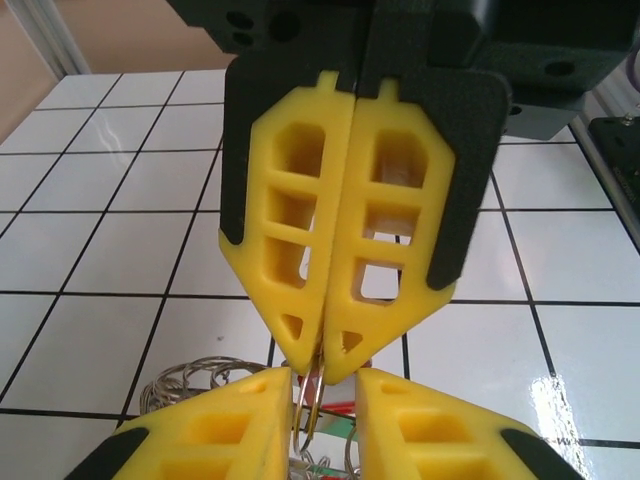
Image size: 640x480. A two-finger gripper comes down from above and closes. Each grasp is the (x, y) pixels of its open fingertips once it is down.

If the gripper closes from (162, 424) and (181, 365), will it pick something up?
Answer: No

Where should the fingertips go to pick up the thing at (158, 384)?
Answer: [[143, 371], [205, 399]]

